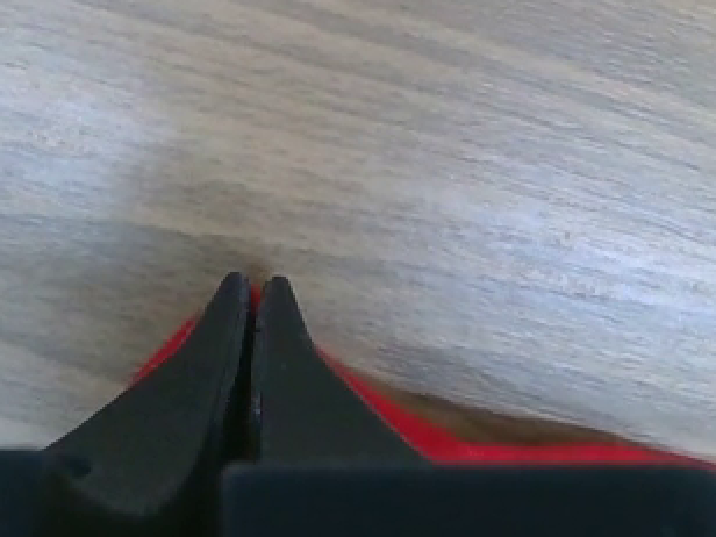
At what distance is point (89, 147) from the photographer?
0.146m

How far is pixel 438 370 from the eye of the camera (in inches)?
6.36

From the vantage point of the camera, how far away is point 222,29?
0.477ft

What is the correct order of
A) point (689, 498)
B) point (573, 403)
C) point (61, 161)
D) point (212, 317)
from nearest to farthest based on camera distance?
point (689, 498) → point (212, 317) → point (61, 161) → point (573, 403)

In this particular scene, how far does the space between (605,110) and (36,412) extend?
0.110 m

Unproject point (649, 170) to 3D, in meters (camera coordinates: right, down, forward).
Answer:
(0.050, -0.017, 0.160)

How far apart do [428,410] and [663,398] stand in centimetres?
4.3

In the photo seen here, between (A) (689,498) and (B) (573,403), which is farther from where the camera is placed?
(B) (573,403)

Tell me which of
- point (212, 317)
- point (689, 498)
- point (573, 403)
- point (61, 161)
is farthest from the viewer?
point (573, 403)

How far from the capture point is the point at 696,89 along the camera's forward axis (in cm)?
15.9

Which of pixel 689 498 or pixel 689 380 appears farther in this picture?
pixel 689 380

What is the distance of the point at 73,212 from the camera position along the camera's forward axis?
5.80 inches

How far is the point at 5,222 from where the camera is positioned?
0.146 meters

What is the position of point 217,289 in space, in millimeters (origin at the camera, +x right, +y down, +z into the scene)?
(-22, 3, 139)

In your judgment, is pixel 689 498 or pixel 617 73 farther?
pixel 617 73

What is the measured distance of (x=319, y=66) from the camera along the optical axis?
0.149 meters

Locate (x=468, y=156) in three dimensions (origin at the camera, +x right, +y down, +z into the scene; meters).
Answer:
(0.019, -0.019, 0.155)

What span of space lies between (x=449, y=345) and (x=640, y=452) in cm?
4.1

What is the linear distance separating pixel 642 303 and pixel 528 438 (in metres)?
0.031

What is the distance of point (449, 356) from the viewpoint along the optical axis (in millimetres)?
161

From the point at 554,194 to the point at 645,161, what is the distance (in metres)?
0.017

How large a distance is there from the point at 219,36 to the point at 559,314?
0.076m

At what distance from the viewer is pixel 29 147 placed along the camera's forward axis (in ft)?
0.473
